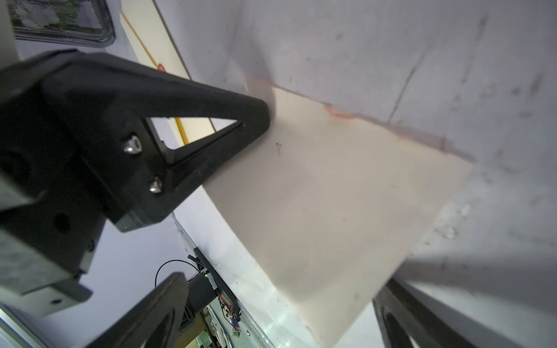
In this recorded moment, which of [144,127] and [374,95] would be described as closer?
[374,95]

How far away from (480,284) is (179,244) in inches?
32.01

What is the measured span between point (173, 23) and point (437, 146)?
192 millimetres

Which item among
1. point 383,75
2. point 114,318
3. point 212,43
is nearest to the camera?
point 383,75

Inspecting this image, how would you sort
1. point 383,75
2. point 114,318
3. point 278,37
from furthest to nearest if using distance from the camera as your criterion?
1. point 114,318
2. point 278,37
3. point 383,75

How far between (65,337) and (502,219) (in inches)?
35.46

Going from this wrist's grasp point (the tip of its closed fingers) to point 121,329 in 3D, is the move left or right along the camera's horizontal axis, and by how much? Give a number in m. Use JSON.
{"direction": "left", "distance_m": 0.050}

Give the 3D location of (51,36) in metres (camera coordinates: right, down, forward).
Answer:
(-0.319, -0.178, 0.277)

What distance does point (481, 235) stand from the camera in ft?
0.199

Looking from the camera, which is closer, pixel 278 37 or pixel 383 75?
pixel 383 75

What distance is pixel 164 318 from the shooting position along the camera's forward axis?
8.1 cm

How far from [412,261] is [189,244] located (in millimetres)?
643

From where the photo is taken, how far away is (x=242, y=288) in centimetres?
30.9

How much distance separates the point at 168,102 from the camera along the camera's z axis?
3.04 inches

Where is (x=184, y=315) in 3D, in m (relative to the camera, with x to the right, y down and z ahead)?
(-0.179, 0.272, 0.388)

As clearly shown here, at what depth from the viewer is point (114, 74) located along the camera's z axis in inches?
2.86

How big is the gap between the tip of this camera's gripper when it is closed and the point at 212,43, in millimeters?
137

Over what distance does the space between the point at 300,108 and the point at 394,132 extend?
0.042 meters

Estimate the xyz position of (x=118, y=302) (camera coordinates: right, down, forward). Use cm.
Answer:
(-48.9, 38.8, 61.0)

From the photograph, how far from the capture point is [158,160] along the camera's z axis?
97 mm

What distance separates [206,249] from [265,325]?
19.4 cm

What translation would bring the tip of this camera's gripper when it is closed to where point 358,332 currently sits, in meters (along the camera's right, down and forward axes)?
(0.053, 0.047, 0.030)

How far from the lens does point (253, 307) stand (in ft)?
0.980

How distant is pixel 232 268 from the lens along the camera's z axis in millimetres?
311

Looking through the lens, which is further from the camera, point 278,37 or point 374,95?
point 278,37

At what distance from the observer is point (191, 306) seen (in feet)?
1.311

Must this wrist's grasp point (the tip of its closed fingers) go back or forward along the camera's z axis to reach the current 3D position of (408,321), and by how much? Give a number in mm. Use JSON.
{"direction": "back", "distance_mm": 27}
